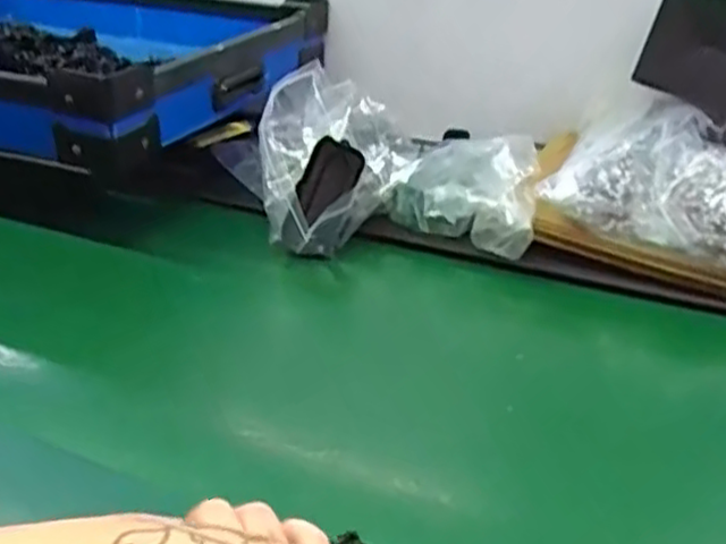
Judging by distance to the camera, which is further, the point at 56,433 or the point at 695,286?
the point at 695,286

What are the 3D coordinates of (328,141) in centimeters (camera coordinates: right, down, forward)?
(-3.3, -12.5, 75.0)

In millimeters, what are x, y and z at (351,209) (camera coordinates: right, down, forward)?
(-12, -61, 754)

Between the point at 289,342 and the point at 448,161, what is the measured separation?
236 mm

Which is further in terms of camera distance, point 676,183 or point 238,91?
point 238,91

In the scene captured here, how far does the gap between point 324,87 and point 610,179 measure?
0.978 ft

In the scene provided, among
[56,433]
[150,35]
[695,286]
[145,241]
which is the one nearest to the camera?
[56,433]

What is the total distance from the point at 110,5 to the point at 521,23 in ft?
1.984

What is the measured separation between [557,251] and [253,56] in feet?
1.381

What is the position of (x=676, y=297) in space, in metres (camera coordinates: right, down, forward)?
(0.285, 0.023, 0.724)

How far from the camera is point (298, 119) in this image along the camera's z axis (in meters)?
0.787

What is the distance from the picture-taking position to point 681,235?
679mm

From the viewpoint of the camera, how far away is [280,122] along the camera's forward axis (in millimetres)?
772

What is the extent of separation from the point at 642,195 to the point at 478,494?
0.317 meters

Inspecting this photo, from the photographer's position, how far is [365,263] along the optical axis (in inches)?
29.11

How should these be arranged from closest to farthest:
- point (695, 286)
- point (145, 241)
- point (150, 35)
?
point (695, 286) → point (145, 241) → point (150, 35)

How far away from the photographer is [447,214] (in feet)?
2.463

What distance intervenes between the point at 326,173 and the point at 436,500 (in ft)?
1.081

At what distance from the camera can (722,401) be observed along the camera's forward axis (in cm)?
73.3

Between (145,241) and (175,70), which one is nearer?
(175,70)

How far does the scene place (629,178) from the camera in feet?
2.359

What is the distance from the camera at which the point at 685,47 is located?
2.381 feet

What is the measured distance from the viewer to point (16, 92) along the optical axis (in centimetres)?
71.4
